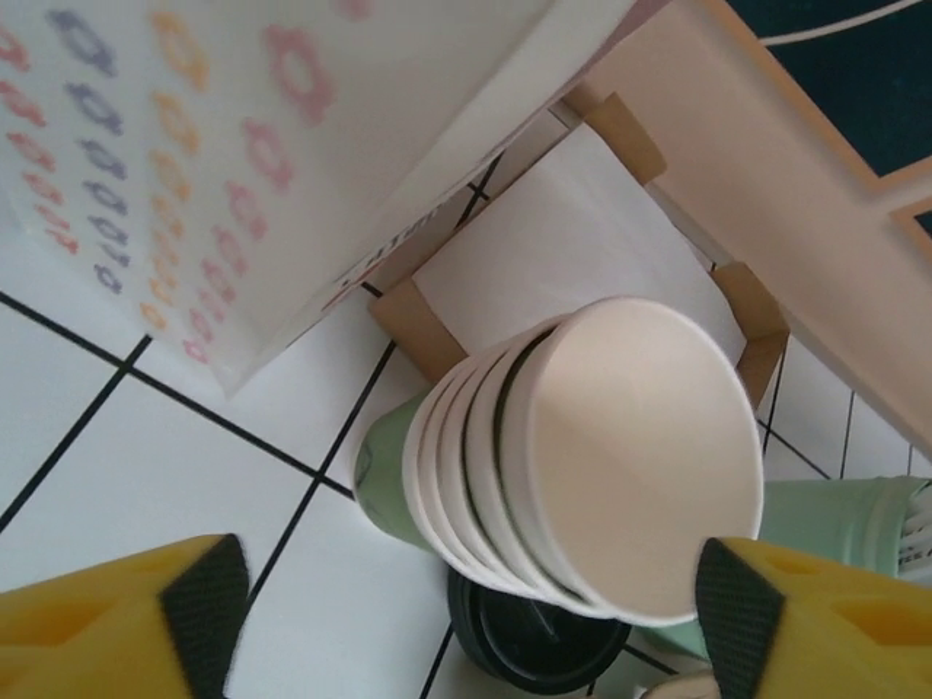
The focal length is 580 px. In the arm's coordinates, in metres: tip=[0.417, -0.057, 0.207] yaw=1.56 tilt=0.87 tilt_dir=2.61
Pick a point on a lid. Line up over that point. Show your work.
Lid: at (532, 644)
Spot straight below the gripper: (243, 527)
Error right in the picture ≈ 0.133 m
Error up in the picture ≈ -0.056 m
Picture right, in the arm's axes = (cos(yaw), sin(yaw)) = (cos(1.56), sin(1.56)) = (0.011, 1.000)
Picture up, in the arm's axes = (-sin(yaw), cos(yaw)) = (-1.000, 0.011)
Move = error right × picture right + error up × picture up = 0.133 × (0.011, 1.000) + (-0.056) × (-1.000, 0.011) = (0.057, 0.132) m
New position = tip + move = (0.417, -0.057) + (0.057, 0.132) = (0.474, 0.075) m
Length of the move = √(0.057² + 0.132²) = 0.144 m
Lined up before moving (within 0.02 m)? 0.144 ≥ 0.02, so no
